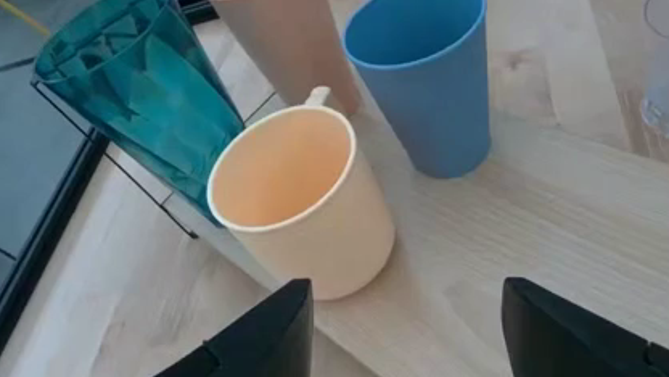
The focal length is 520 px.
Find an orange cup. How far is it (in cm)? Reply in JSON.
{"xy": [264, 21], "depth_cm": 33.3}
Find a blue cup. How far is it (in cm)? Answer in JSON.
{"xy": [414, 33], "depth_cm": 32.1}
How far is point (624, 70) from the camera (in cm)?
40.7
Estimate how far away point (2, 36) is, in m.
3.46
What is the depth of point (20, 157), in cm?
238.3
